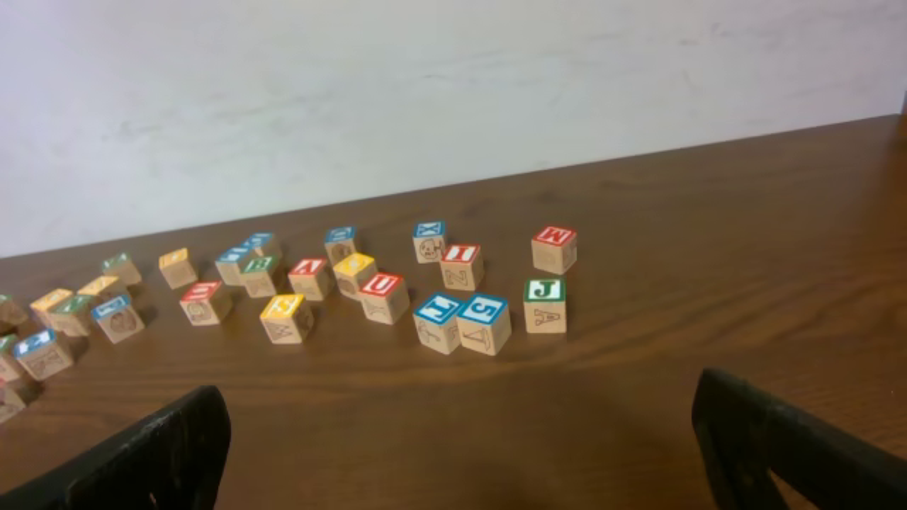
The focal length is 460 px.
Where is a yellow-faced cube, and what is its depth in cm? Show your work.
Position in the image: (288, 319)
Endpoints: (261, 319), (313, 319)
Size in pixels = 313 - 261 = 52 px
Real size ≈ 4.3 cm
Distance from the camera = focal length * real size / size in pixels = 460 * 4.3 / 52 = 38.0 cm
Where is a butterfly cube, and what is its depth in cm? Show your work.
Position in the image: (435, 313)
Endpoints: (435, 350), (439, 293)
Size in pixels = sqrt((439 - 435)^2 + (350 - 293)^2) = 57 px
Real size ≈ 4.3 cm
Distance from the camera = focal length * real size / size in pixels = 460 * 4.3 / 57 = 34.7 cm
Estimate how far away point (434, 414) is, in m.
0.302
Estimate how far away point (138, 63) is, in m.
0.542
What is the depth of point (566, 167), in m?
0.605
